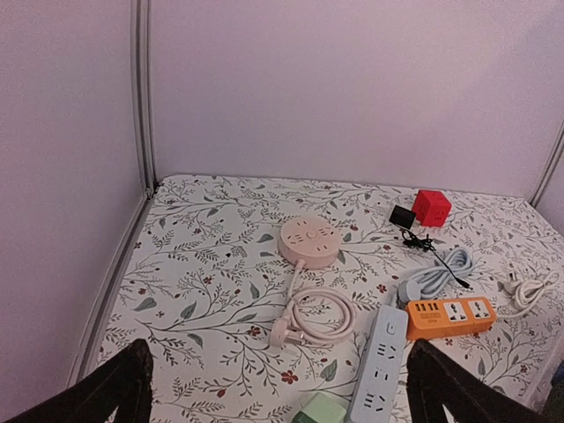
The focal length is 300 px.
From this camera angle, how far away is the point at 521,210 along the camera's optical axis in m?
0.718

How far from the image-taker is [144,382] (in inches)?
3.34

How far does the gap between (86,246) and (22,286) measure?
0.155 m

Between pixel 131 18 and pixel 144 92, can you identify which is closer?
pixel 131 18

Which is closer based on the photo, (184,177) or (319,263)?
(319,263)

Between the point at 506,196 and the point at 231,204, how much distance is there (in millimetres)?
851

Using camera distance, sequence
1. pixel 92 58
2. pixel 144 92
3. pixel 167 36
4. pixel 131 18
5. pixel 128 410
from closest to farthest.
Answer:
1. pixel 128 410
2. pixel 92 58
3. pixel 131 18
4. pixel 167 36
5. pixel 144 92

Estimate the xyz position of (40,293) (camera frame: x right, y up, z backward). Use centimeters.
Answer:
(-27.0, -9.7, -25.5)

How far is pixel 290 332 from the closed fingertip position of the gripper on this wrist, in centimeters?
27.3

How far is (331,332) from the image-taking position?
1.177ft

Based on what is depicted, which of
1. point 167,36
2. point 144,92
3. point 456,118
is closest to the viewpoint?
point 167,36

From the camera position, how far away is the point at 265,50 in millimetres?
523

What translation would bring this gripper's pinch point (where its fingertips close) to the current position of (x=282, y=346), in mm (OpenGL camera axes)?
(3, -113, -239)

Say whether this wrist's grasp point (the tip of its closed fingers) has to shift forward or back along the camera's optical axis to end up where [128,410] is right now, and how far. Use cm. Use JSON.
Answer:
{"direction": "back", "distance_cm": 1.8}

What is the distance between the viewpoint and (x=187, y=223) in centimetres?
51.6

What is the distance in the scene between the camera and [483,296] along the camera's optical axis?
16.93 inches

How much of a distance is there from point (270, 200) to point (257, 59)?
0.283 m

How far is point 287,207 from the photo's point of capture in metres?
0.591

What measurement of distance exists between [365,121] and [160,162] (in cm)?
46.4

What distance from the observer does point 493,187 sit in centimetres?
75.9

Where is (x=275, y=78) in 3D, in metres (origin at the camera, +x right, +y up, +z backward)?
(-0.008, 0.253, -0.557)

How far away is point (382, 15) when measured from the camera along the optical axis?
0.489m

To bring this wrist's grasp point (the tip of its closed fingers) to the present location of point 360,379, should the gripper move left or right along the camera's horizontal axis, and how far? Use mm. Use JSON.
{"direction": "right", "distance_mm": 90}

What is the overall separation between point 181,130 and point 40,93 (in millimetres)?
365

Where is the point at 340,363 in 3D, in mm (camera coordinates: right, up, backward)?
(75, -191, -329)

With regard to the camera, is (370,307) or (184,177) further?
(184,177)

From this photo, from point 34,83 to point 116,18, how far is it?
0.781ft
